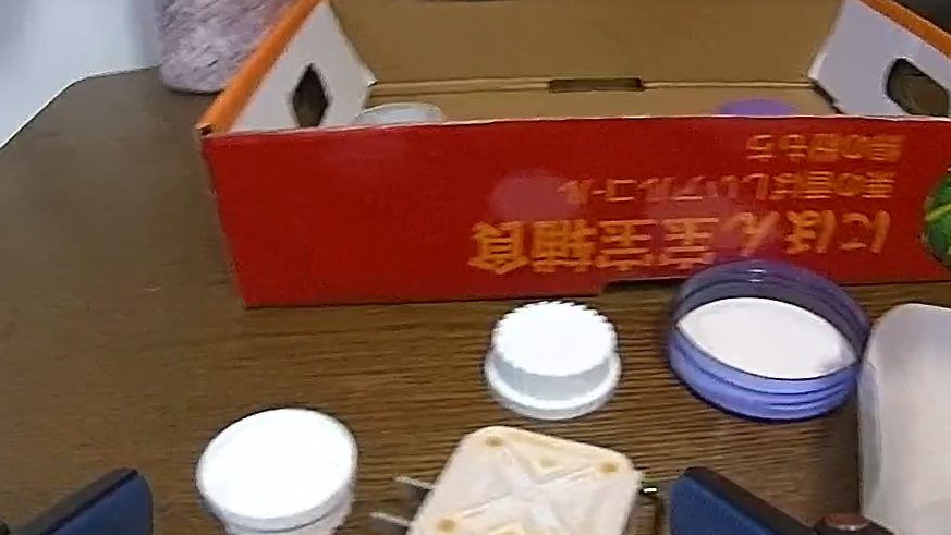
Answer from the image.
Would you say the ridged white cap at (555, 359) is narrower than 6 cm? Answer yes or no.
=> yes
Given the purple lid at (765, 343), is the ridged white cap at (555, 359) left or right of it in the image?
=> left
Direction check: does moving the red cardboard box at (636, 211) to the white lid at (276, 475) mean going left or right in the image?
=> left
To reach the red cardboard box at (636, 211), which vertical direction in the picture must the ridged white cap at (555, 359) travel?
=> up
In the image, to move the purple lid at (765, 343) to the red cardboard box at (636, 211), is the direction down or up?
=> up
